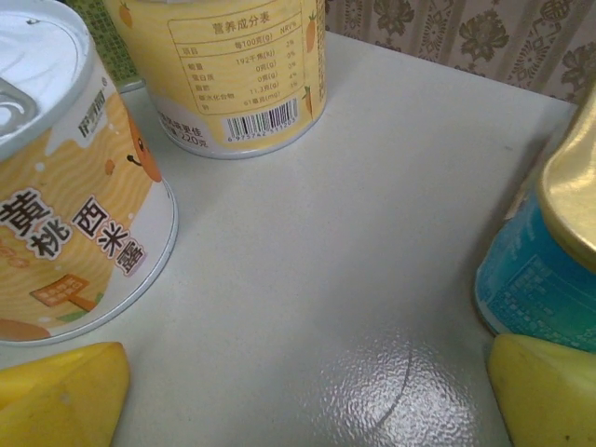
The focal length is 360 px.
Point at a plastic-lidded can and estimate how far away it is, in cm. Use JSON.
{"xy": [89, 216], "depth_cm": 8.7}
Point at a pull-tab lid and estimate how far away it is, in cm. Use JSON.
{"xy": [568, 181], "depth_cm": 6.7}
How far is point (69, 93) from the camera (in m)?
0.074
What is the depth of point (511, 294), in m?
0.084
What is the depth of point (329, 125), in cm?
15.0
